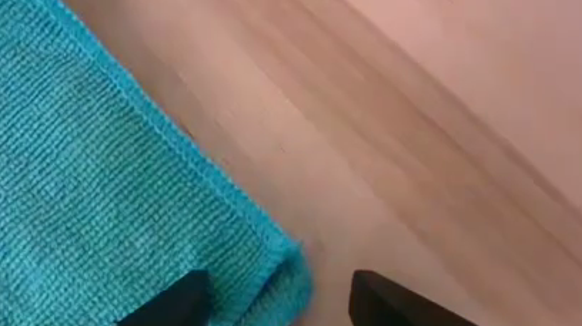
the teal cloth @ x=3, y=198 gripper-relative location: Left: 6.8 centimeters, up: 2.0 centimeters, forward: 0.9 centimeters.
